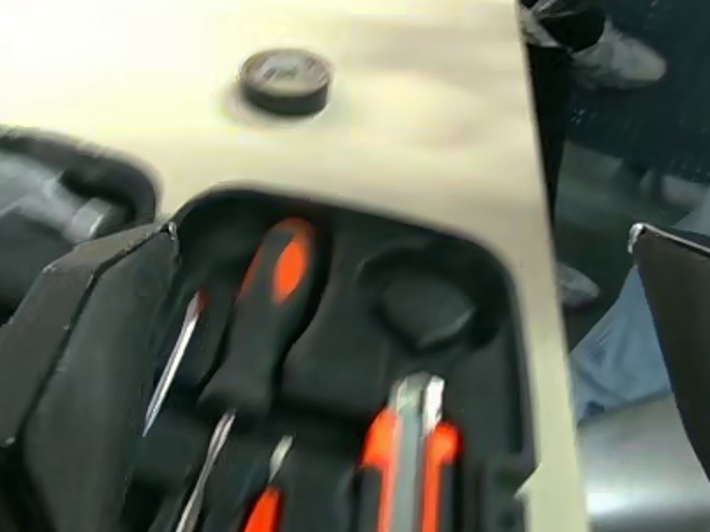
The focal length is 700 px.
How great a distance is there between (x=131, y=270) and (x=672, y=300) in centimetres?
7.1

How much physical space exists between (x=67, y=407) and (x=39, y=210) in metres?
0.23

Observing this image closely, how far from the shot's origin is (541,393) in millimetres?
280

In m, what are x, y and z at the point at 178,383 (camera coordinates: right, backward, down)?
(-0.059, -0.237, 0.039)

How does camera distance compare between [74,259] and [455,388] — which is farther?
[455,388]

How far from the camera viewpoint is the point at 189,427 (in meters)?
0.23

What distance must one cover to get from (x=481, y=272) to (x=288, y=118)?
0.17 m

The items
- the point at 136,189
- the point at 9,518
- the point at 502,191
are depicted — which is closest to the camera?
the point at 9,518

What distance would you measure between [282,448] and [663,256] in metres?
0.16

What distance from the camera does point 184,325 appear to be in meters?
0.26

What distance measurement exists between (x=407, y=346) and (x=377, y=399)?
1.05 inches

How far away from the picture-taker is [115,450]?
79mm

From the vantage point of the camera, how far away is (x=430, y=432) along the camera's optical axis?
233mm

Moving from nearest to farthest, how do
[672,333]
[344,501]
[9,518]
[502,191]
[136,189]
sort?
[9,518], [672,333], [344,501], [136,189], [502,191]

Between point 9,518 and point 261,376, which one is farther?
point 261,376

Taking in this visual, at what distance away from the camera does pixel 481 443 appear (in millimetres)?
222

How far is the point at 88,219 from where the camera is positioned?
26.7 cm

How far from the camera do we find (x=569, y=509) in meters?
0.25

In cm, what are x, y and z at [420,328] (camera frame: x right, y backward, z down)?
(2.4, -25.8, 2.3)

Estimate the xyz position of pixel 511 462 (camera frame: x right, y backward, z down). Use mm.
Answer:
(47, -213, 59)

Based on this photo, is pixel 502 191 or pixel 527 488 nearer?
pixel 527 488

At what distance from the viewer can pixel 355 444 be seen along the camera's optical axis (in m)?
0.23

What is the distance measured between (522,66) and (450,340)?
0.29 metres
